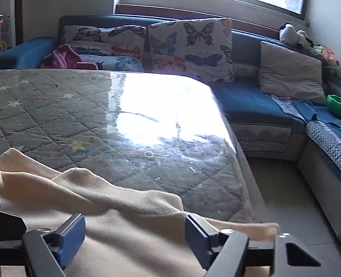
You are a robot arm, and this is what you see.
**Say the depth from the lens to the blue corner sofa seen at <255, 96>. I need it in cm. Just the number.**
161.7

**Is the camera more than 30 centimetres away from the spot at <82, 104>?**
Yes

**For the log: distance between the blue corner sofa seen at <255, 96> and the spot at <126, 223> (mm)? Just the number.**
1589

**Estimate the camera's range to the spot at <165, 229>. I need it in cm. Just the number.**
18.1

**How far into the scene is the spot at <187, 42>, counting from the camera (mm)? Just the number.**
1719

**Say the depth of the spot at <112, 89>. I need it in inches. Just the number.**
18.8

